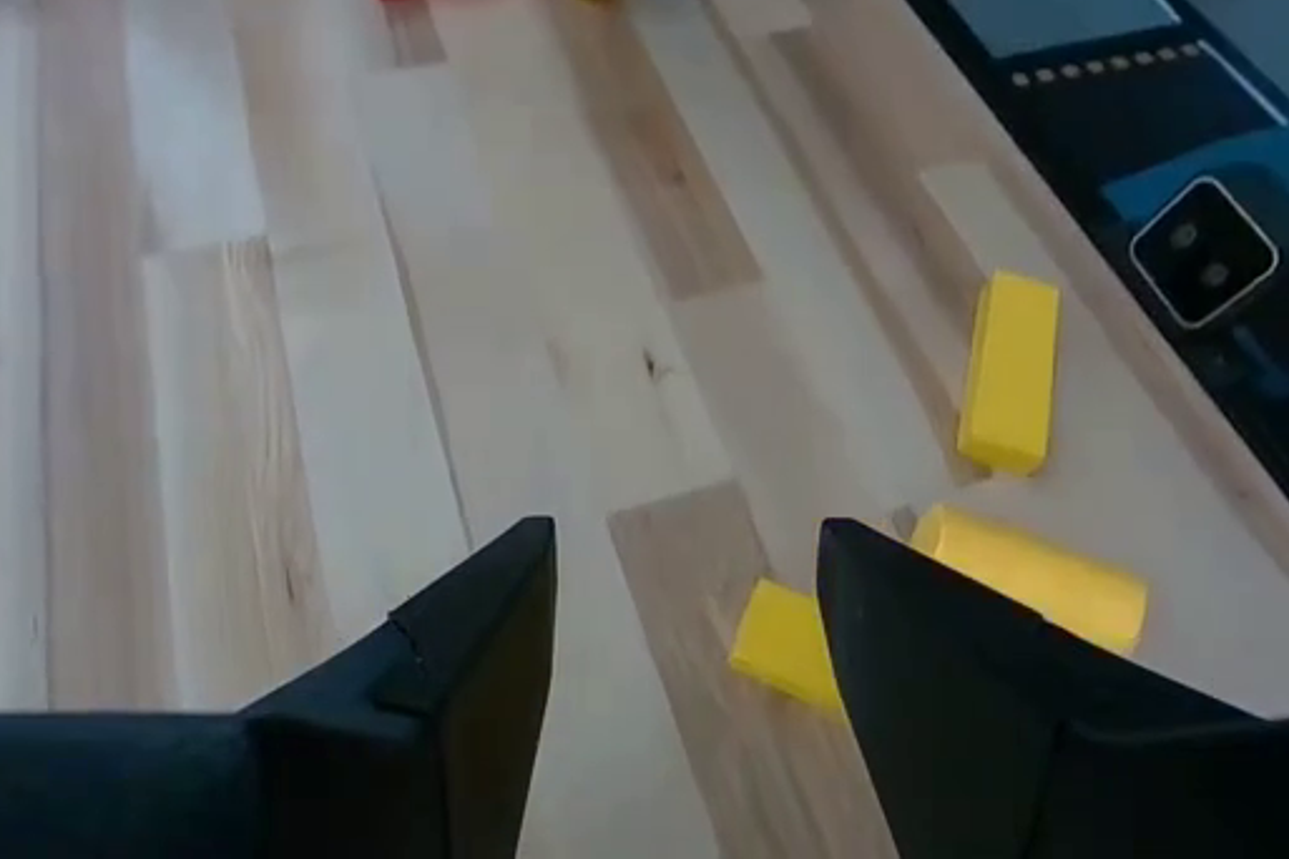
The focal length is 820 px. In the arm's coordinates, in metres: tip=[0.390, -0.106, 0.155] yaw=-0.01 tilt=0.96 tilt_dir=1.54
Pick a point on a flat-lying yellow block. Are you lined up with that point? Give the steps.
Flat-lying yellow block: pixel (780, 646)
Where the gripper would land if lowered straight down: (647, 775)
Gap right in the image ≈ 0.038 m
Gap up in the image ≈ 0.031 m
Image right, in the arm's axes = (cos(yaw), sin(yaw)) = (cos(-0.01), sin(-0.01)) = (1.000, -0.010)
Image up, in the arm's axes = (-sin(yaw), cos(yaw)) = (0.010, 1.000)
Move = gap right × image right + gap up × image up = 0.038 × (1.000, -0.010) + 0.031 × (0.010, 1.000) = (0.038, 0.031) m
Target = tip + move = (0.390, -0.106) + (0.038, 0.031) = (0.428, -0.075) m
Distance to move = √(0.038² + 0.031²) = 0.049 m
Lined up (within 0.02 m)? 0.049 ≥ 0.02, so no
